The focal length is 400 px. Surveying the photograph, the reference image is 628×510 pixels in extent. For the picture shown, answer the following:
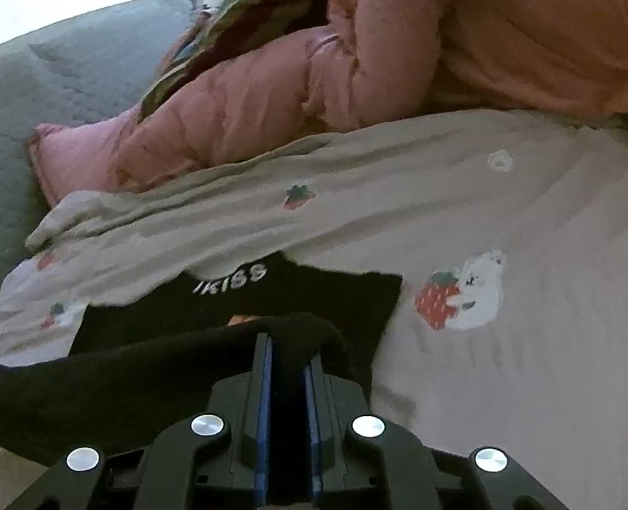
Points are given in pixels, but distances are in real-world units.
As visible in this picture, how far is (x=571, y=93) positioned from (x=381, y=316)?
40.8 cm

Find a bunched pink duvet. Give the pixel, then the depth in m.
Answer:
(518, 35), 0.433 m

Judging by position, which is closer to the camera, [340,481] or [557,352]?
[340,481]

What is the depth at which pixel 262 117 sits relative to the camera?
64.2cm

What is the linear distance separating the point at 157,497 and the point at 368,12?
1.993 ft

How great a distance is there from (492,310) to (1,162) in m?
1.104

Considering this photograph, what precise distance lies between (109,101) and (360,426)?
1.369 meters

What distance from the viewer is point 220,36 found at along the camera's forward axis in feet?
2.195

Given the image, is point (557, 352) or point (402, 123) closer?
point (557, 352)

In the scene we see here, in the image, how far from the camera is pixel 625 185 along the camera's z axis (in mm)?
346

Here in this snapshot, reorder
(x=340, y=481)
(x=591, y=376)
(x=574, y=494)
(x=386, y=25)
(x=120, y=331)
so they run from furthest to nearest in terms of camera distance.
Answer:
1. (x=386, y=25)
2. (x=120, y=331)
3. (x=591, y=376)
4. (x=574, y=494)
5. (x=340, y=481)

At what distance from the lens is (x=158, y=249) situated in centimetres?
60.2

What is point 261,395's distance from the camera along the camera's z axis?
90mm

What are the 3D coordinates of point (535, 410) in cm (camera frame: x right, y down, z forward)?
(15.2, 10.5, 22.7)

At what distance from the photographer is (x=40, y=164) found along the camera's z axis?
2.846ft

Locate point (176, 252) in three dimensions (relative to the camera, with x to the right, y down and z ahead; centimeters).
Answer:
(-20.3, -0.4, 56.9)

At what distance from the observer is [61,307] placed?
565 millimetres

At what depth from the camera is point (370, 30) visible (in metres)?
0.517
